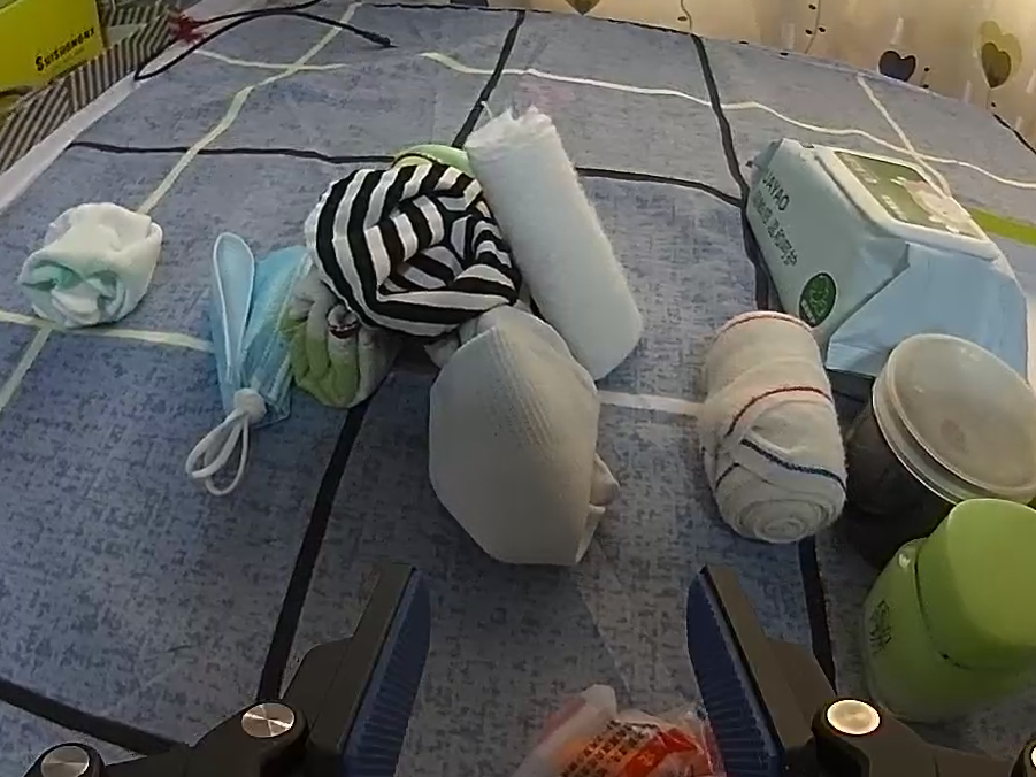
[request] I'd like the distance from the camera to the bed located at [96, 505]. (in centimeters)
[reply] 21.0 centimeters
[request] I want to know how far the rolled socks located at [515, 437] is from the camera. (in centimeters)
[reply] 20.0 centimeters
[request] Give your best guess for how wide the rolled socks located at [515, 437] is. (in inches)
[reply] 2.0 inches
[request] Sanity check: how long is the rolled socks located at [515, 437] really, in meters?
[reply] 0.079 meters
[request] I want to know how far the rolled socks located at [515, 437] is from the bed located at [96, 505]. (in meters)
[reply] 0.152 meters
